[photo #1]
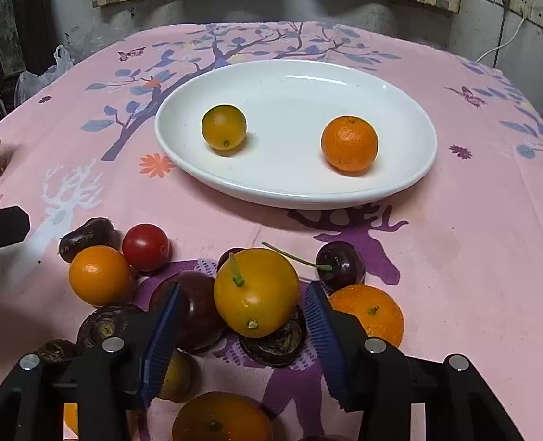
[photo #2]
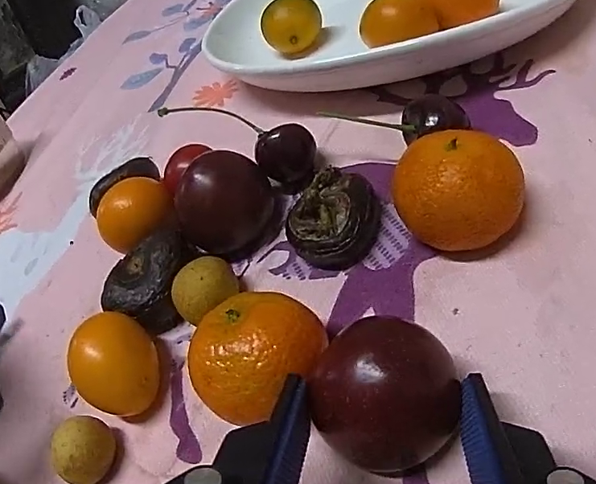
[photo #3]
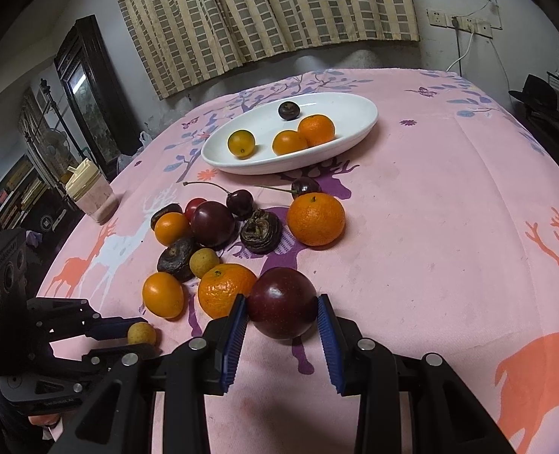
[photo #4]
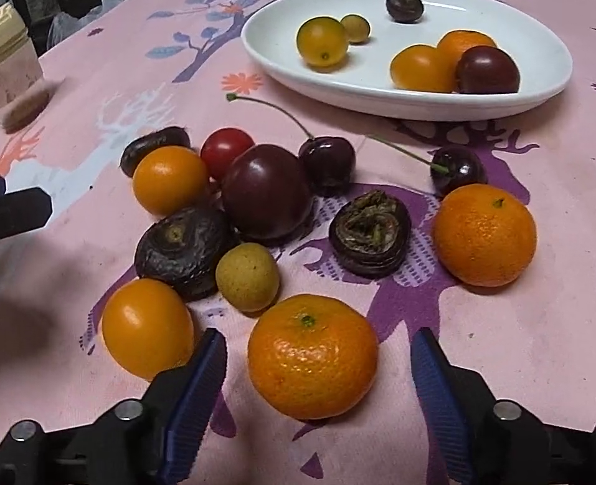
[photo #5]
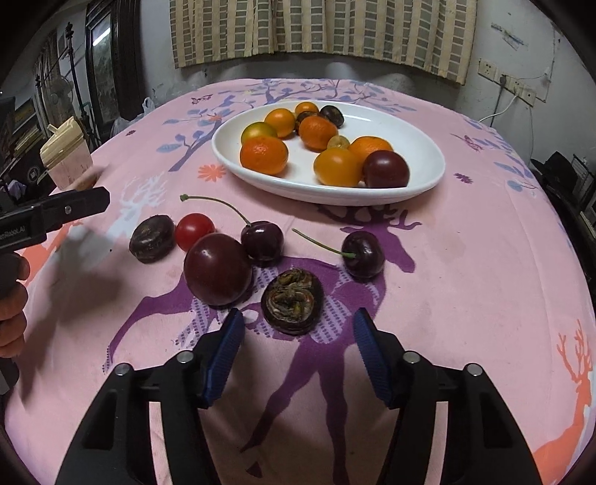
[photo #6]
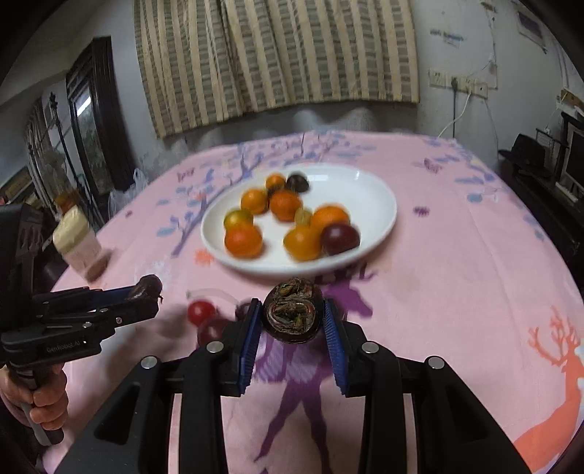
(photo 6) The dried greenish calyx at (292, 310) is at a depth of 110 mm.
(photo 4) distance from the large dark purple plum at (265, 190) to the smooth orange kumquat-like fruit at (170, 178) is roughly 50 mm
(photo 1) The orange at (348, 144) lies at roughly 206 mm from the camera.
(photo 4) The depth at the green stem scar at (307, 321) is 115 mm.
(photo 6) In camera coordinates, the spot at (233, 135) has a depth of 1075 mm.
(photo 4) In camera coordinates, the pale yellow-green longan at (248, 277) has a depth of 141 mm.
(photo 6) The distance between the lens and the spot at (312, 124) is 968 mm.
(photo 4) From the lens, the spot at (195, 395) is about 87 mm away.
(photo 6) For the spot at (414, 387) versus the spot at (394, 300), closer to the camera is the spot at (414, 387).
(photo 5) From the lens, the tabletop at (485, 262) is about 145 mm away.
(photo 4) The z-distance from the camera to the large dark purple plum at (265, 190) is 155 mm.
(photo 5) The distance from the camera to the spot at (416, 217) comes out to 177 mm.
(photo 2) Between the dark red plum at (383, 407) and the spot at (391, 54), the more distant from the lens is the spot at (391, 54).
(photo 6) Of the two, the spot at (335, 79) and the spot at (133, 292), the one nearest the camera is the spot at (133, 292).
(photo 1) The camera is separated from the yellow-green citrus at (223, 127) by 225 mm.
